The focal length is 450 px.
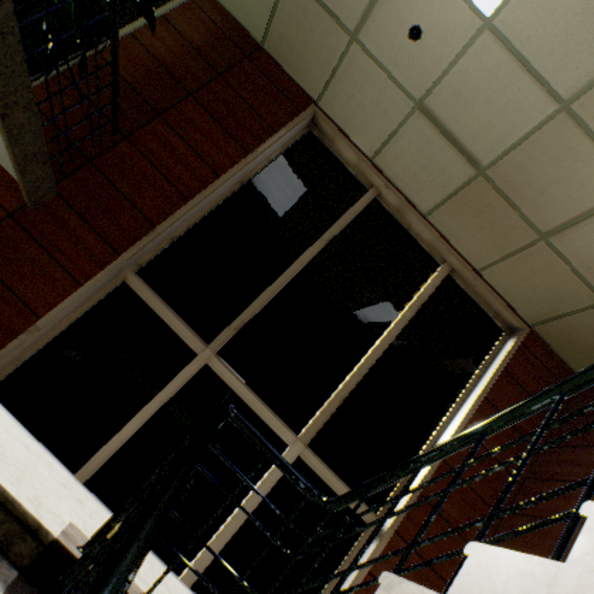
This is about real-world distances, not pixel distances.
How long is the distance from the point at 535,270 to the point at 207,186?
3.94 m

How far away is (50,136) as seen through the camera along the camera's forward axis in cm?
472

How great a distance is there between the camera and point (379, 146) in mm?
5980

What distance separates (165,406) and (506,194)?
4.31 meters

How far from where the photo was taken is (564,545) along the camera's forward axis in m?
1.18

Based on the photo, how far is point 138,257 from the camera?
4710 millimetres

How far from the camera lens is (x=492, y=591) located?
42.6 inches

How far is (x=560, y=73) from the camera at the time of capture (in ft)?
14.3

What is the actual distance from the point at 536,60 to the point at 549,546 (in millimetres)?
4488

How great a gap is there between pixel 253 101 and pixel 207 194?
1.49 metres

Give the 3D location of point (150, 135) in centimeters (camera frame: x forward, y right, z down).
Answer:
(515, -166, -177)

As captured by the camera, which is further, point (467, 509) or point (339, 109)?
point (339, 109)

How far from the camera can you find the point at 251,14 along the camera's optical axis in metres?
5.94

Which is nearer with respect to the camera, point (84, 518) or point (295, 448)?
point (84, 518)

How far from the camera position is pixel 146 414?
4248mm

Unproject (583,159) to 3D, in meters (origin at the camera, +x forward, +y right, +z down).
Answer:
(4.66, 2.62, -1.23)

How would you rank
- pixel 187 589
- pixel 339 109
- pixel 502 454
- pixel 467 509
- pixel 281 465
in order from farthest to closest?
pixel 339 109
pixel 502 454
pixel 467 509
pixel 187 589
pixel 281 465

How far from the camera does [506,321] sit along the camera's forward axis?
629cm

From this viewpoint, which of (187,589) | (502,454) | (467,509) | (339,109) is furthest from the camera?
(339,109)

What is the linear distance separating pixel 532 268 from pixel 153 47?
203 inches

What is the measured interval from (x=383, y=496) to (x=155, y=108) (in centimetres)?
507

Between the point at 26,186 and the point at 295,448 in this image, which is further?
the point at 295,448

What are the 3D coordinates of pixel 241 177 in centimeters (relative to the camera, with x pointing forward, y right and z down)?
(558, -70, -139)
